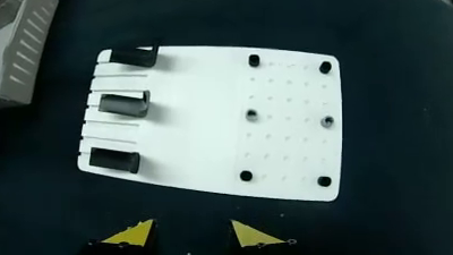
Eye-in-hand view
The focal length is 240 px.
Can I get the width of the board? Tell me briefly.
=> Just about 15.9 cm.
